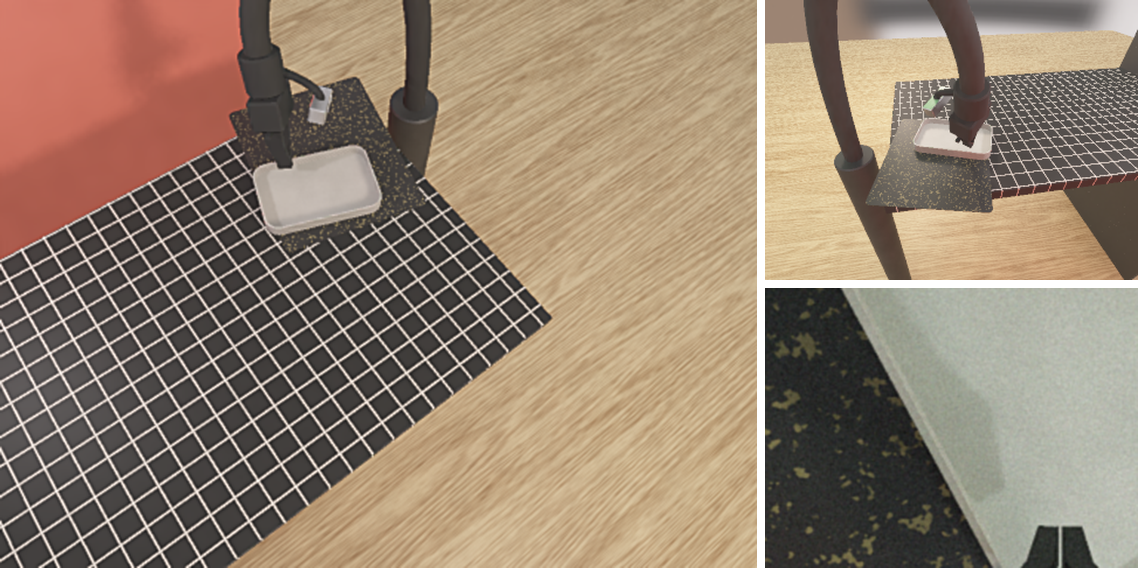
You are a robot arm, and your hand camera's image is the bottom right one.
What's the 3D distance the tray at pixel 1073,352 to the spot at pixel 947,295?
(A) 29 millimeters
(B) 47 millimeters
(B)
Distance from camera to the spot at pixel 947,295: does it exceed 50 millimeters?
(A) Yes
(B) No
(A)
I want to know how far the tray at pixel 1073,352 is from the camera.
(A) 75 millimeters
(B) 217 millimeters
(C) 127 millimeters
(C)
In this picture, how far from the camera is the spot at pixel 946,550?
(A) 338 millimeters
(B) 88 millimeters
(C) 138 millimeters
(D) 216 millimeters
(C)
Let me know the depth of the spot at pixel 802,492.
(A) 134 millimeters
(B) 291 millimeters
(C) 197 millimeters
(A)
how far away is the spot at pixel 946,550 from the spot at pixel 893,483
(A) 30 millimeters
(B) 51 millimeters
(A)
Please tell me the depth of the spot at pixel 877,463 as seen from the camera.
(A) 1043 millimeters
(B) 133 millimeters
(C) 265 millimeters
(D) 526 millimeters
(B)
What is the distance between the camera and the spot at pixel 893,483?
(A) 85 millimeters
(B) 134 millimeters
(B)
